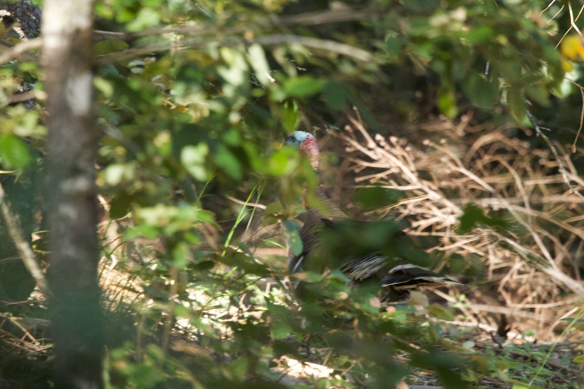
> For this image, determine the depth of the green leaf located at 303,86. Roughly is fine.
1.5 m
> For this image, determine the depth of the broad green leaf located at 260,64. Roughly is fine.
1.8 m
> width check, the broad green leaf located at 260,64 vs 0.01 m: is it wider
yep
> In this image, is the green leaf located at 303,86 narrower than 0.092 m?
yep
